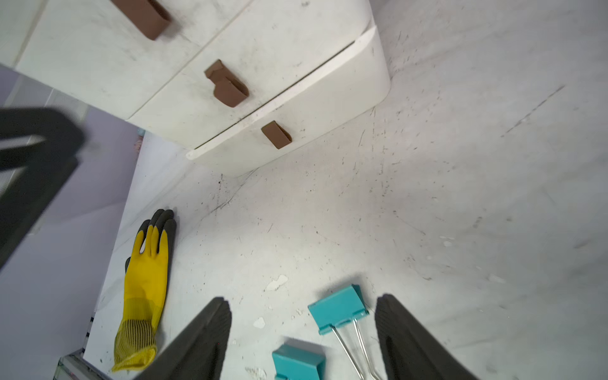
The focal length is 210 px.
| the drawer at pixel 281,38 side relative to gripper (left/right) | Left |
| the drawer at pixel 281,38 along-axis offset from the gripper tips | 6.1 inches |
| the small brown tab handle at pixel 231,91 alignment move from the gripper axis | Left: 2.7 inches, then up: 2.8 inches |
| wrist frame vert delta from the tool axis to the drawer at pixel 281,38 | Up: 4.4 inches |
| the small brown tab handle at pixel 231,91 approach depth from fingertips | 6.4 inches |
